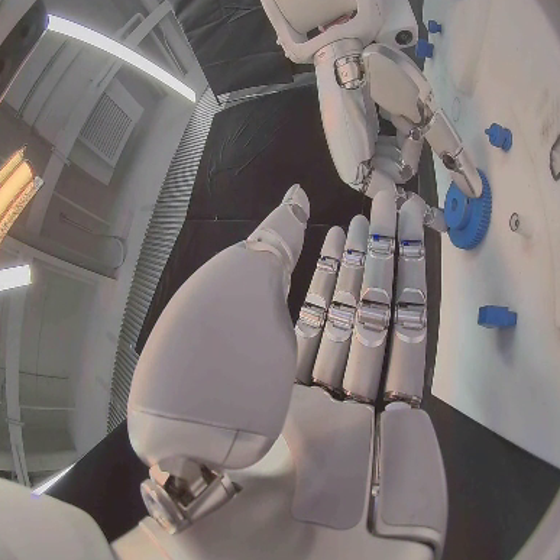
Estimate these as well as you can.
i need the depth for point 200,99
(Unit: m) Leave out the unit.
1.491

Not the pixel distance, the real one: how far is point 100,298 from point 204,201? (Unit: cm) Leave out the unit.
119.9

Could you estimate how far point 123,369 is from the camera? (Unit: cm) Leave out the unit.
109.3

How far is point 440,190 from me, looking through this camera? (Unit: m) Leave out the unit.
0.219

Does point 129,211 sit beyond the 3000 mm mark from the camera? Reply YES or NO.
NO

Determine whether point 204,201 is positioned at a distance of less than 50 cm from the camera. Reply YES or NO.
NO

